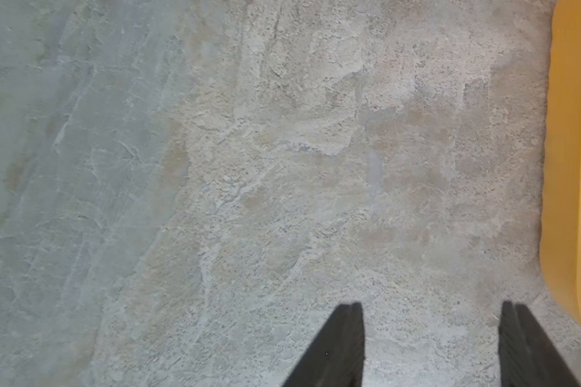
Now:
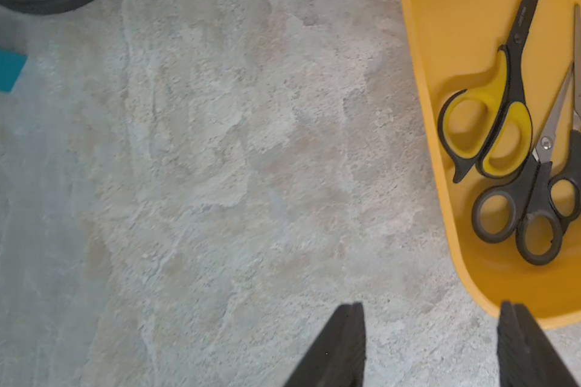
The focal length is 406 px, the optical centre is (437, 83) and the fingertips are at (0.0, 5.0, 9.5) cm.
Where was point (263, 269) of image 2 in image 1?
[344, 231]
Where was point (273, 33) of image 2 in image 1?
out of view
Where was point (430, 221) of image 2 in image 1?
[516, 235]
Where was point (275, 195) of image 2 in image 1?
[375, 158]
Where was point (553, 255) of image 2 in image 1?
out of view
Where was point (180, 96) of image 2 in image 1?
[306, 22]
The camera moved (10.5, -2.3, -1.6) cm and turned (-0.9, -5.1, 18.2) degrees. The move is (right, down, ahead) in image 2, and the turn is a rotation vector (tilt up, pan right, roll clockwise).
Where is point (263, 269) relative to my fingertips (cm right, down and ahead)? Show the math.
Match in image 1: (344, 231)
Lens distortion: small
Without the rotation = (344, 231) rotated by (0.9, 5.1, -18.2) degrees = (430, 238)
Shift in x = 430 − 263 = 167 px
Pixels from centre = 430 − 437 = -7 px
Depth = (focal length × move right − pixels from centre × move ahead) / shift = (406 × 10.5 − (-7) × (-1.6)) / 167 = (4263 − 11.2) / 167 = 4251.8 / 167 = 25.5 cm
Right of the camera ≈ -10.8 cm
Down from the camera ≈ 10.8 cm
Offset = (right, down, depth) − fingertips = (-10.8, 10.8, 25.5) − (0.0, 5.0, 9.5) = (-10.8, 5.8, 16.0) cm
Would the fingertips close on that exact spot? no
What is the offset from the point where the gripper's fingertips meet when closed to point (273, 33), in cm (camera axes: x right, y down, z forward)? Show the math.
Match in image 1: out of view, so can't triangulate
Depth ≈ 28.0 cm
Right of the camera = (x − centre x) × depth / focal length = (273 − 437) × 28.0 / 406 = -11.3 cm
Down from the camera = (y − centre y) × depth / focal length = (33 − 83) × 28.0 / 406 = -3.4 cm
Offset = (right, down, depth) − fingertips = (-11.3, -3.4, 28.0) − (0.0, 5.0, 9.5) = (-11.3, -8.4, 18.5) cm
Would the fingertips close on that exact spot? no
